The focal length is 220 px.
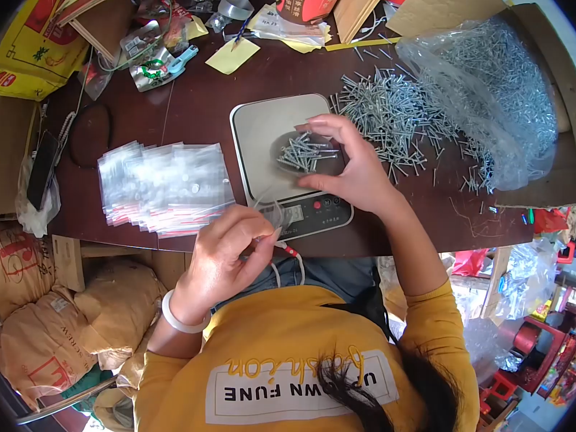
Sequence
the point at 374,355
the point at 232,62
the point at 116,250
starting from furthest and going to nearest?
1. the point at 116,250
2. the point at 232,62
3. the point at 374,355

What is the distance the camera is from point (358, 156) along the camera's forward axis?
0.739 feet

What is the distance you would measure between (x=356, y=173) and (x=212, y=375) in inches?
10.66

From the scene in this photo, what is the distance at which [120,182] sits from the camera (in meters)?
0.291

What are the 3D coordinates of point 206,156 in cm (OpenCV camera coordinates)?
(-12.1, -8.9, 31.0)

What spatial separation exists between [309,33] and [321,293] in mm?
469

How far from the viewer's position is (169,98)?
11.58 inches

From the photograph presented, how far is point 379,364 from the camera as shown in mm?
189

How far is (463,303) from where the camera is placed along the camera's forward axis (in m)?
0.870

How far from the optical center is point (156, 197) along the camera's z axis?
301 millimetres

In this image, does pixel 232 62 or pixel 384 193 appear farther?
pixel 232 62

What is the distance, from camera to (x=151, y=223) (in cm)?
30.2

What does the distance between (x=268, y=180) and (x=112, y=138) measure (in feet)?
0.975

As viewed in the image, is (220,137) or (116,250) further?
(116,250)

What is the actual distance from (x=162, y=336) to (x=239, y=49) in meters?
0.473

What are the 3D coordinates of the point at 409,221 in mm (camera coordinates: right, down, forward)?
(149, 7, 244)

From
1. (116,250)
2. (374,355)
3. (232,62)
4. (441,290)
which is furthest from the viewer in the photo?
(116,250)

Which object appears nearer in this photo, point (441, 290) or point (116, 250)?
point (441, 290)

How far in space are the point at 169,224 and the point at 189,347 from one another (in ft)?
0.609

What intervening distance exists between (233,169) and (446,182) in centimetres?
41.6

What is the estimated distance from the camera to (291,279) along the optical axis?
367 mm

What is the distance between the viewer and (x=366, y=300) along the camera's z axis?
15.81 inches

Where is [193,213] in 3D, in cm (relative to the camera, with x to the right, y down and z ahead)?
(-14.0, -0.4, 30.8)
